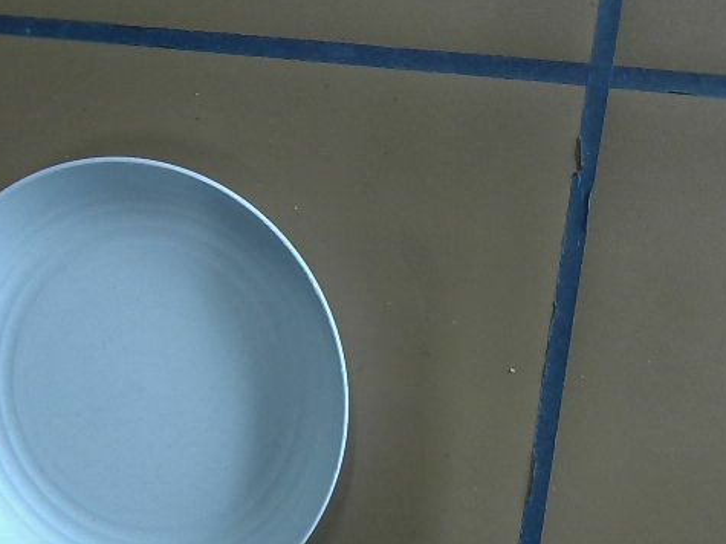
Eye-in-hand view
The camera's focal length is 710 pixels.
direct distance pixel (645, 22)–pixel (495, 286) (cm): 13.6
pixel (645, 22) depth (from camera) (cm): 31.7
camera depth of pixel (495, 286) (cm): 33.1
